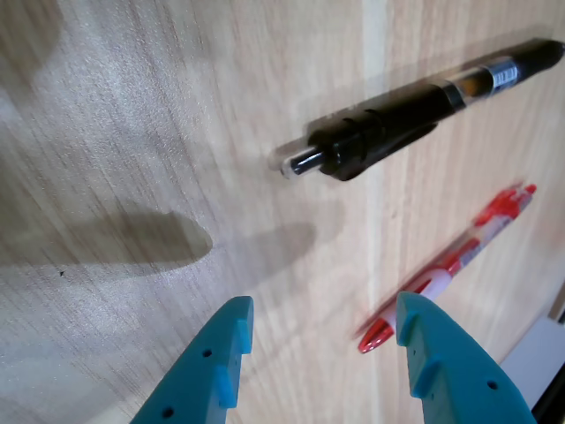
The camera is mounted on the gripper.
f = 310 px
**From where this photo was taken, how far away is pixel (207,124) (cm)? Format: JSON**
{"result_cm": 10.4}

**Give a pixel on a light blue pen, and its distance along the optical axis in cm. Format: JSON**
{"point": null, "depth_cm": null}

**Point to a black pen, then give the depth in cm. Format: JSON**
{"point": [397, 115], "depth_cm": 12.8}

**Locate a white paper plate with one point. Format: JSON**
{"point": null}

